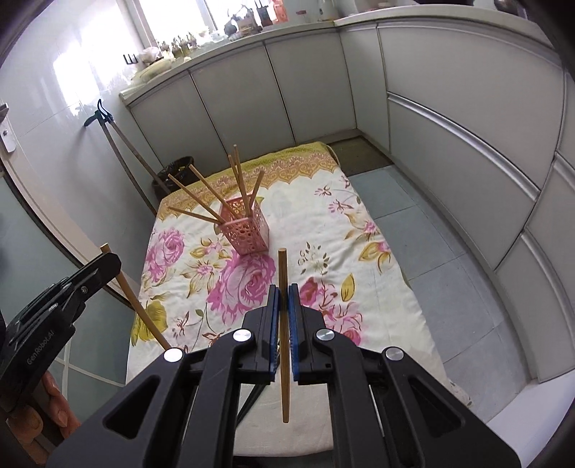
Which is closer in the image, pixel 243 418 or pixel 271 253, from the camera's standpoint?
pixel 243 418

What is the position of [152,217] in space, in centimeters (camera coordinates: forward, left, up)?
(96.4, 65.5, 10.4)

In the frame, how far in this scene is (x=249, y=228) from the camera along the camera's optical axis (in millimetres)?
418

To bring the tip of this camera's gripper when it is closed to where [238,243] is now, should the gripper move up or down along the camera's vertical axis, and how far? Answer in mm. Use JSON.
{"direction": "up", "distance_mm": 26}

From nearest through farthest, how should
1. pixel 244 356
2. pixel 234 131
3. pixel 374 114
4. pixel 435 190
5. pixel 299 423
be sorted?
pixel 244 356, pixel 299 423, pixel 435 190, pixel 374 114, pixel 234 131

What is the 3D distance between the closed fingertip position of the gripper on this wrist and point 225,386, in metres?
0.08

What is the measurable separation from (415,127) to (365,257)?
0.64 meters

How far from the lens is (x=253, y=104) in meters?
1.04

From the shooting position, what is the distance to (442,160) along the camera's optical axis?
0.58 metres

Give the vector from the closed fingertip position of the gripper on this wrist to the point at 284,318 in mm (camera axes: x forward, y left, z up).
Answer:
(-5, 0, -11)

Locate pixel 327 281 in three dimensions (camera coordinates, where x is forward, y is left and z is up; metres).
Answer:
(0.379, -0.076, -0.076)

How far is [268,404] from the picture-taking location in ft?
0.86

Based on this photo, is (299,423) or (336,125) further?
(336,125)

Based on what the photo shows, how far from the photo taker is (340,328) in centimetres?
31.7

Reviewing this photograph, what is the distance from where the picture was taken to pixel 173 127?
1.02 metres

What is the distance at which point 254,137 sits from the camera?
1.18 m

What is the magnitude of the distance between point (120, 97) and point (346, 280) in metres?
1.37

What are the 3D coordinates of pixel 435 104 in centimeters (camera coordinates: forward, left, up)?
(48.8, -48.8, 42.9)

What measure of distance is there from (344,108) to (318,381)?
1.38 m

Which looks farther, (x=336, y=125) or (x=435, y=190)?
(x=336, y=125)

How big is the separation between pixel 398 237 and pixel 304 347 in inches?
31.63

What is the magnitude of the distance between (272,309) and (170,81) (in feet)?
4.14

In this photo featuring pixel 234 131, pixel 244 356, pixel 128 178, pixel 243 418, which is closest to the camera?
pixel 244 356

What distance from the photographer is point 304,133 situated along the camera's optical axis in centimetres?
121.8

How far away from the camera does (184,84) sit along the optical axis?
86.5cm

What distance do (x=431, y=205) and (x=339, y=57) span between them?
0.91m

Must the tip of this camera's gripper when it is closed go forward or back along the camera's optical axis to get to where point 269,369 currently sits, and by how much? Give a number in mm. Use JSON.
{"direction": "back", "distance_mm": 64}
